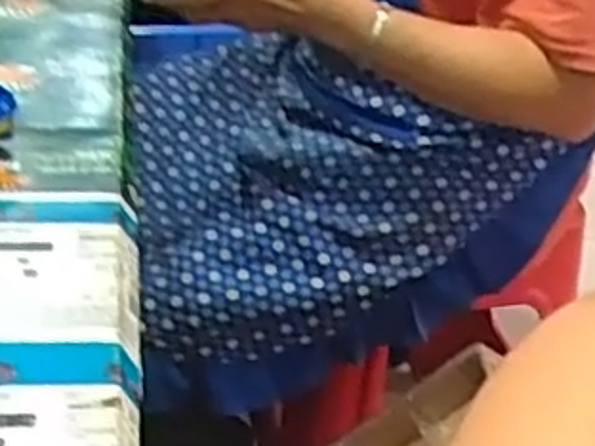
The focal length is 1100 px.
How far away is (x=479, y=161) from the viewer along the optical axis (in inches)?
41.75

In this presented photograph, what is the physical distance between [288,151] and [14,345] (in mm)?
632

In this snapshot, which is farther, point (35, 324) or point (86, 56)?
point (86, 56)

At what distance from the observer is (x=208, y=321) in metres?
1.08

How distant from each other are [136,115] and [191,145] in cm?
10.6

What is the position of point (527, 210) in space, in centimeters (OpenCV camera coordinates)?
(22.2, -1.2, 107.4)

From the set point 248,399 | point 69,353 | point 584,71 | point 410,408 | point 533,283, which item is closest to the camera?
point 69,353

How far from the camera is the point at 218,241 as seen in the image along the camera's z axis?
3.601 feet

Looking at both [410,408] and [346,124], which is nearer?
[410,408]

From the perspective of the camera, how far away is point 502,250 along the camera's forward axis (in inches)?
42.67

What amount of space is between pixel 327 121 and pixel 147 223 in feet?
0.85

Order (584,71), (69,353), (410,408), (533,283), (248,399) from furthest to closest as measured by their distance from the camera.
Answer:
1. (533,283)
2. (248,399)
3. (410,408)
4. (584,71)
5. (69,353)

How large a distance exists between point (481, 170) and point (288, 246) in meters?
0.20

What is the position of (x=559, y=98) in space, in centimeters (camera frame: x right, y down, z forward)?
(22.2, -10.6, 94.1)

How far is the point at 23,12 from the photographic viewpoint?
3.541 ft

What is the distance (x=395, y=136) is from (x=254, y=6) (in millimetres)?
193

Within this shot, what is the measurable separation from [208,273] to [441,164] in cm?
24.9

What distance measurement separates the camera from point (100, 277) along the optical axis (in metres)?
0.63

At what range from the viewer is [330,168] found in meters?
1.10

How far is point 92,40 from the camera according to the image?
1009mm

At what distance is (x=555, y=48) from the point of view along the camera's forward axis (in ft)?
3.02

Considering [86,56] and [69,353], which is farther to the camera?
[86,56]

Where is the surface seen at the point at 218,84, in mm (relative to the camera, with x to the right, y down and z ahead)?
(-103, -180, 1429)
